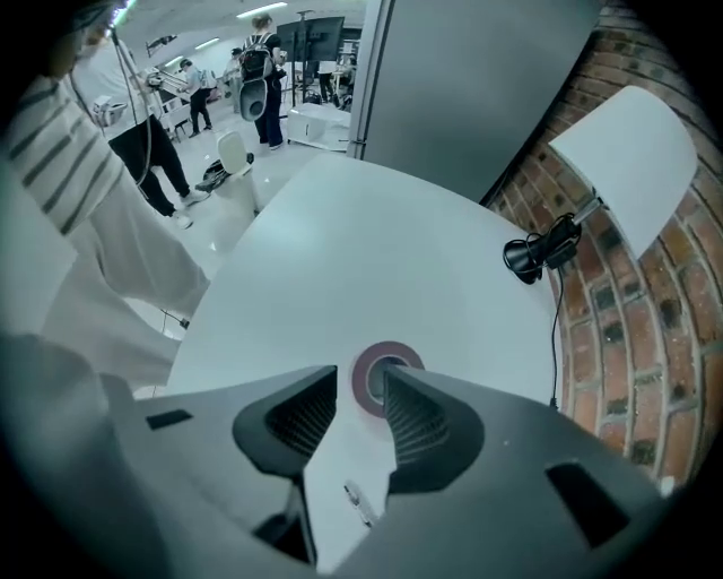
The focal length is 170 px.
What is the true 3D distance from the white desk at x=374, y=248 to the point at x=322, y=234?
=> 73 millimetres
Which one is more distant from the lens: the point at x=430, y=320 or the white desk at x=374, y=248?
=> the white desk at x=374, y=248
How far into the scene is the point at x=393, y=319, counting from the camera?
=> 193 millimetres
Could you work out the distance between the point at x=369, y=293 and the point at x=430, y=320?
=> 82 millimetres
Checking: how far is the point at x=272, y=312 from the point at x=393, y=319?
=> 135 millimetres
